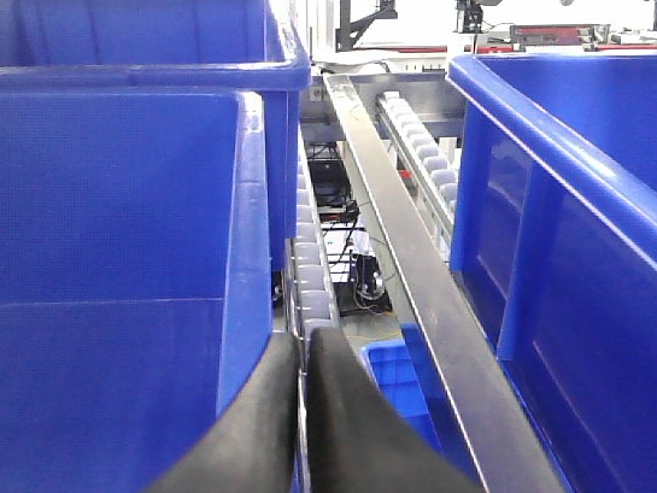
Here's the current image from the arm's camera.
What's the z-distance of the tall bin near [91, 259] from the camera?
Approximately 0.415 meters.
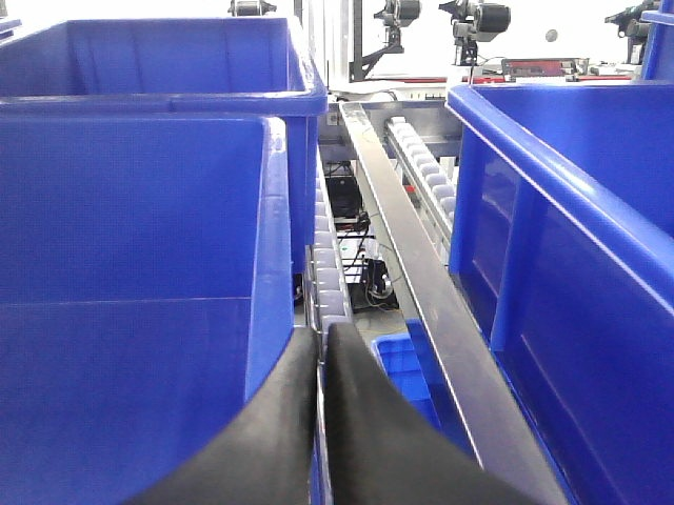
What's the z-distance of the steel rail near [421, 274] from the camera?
Approximately 0.430 meters.
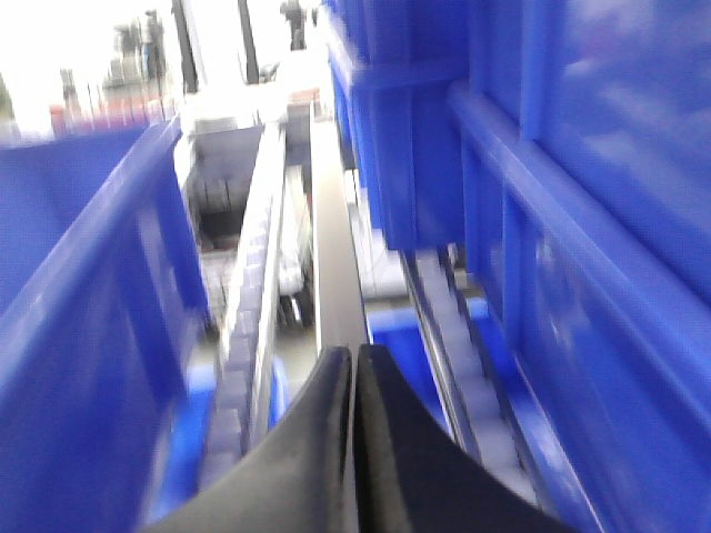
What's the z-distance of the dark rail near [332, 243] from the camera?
Approximately 0.507 meters.
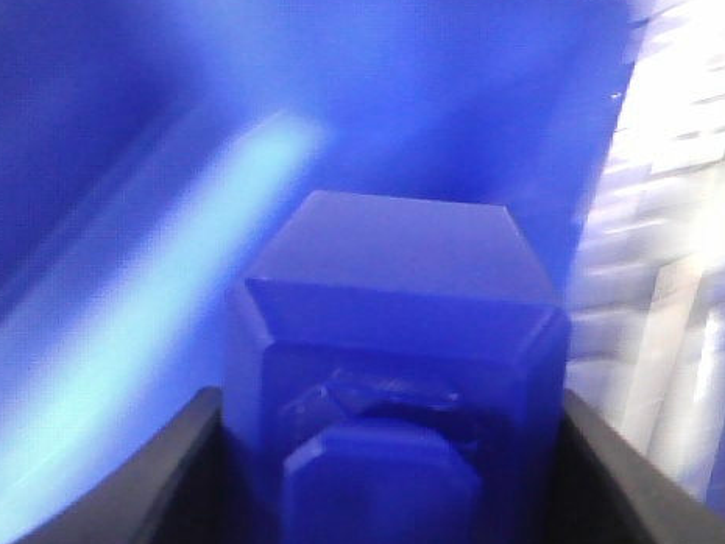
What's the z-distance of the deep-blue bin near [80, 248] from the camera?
Approximately 0.473 meters.
